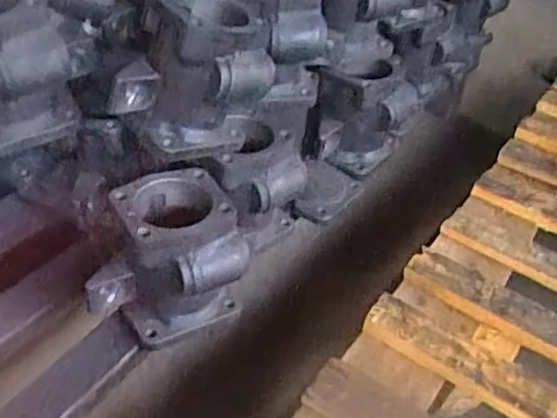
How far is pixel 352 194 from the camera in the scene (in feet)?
2.904

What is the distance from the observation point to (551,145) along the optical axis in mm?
1053

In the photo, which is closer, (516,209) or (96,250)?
(96,250)

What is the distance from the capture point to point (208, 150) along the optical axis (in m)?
0.690

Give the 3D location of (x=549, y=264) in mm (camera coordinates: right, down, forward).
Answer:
(326, 66, 838)

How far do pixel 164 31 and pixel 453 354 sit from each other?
0.431 meters

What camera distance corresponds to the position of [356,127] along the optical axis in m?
0.884

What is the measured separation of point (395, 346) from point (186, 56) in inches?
14.34

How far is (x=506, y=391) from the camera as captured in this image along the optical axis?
0.682m

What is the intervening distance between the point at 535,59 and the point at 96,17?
3.683ft

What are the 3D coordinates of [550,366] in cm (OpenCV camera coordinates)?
(29.2, 16.9, 74.8)

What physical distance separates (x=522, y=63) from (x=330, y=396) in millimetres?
1203

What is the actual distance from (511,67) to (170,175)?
119.8cm

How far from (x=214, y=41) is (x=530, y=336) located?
17.93 inches

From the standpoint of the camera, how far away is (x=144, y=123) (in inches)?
26.84

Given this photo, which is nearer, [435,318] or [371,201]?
[435,318]

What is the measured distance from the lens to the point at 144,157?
2.351ft

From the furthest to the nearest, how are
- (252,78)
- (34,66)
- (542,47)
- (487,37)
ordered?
(542,47)
(487,37)
(252,78)
(34,66)

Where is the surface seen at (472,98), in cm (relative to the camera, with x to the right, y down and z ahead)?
(46.5, -26.5, 166.2)

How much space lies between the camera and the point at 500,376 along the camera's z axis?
692mm

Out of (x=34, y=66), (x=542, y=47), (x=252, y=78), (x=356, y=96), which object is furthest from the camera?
(x=542, y=47)

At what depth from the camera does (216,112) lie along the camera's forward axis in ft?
2.215
